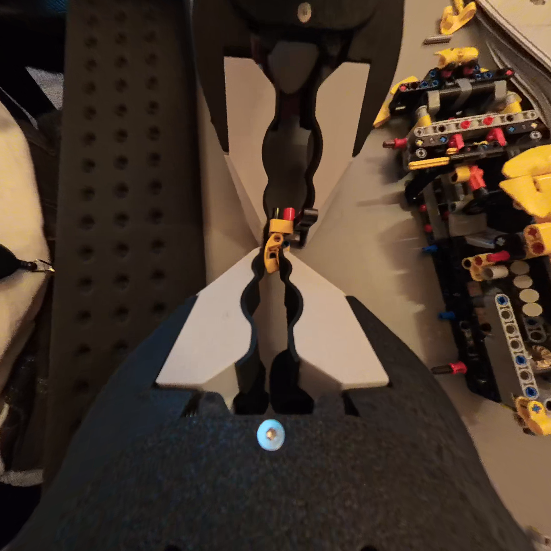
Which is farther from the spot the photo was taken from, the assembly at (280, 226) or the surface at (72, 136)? surface at (72, 136)
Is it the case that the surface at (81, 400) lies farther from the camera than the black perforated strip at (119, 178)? no
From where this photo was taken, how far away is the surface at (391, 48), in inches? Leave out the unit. 4.3
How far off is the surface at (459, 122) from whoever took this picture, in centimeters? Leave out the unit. 16.2
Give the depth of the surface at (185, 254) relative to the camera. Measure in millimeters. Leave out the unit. 159
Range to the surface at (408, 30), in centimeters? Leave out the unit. 20.7
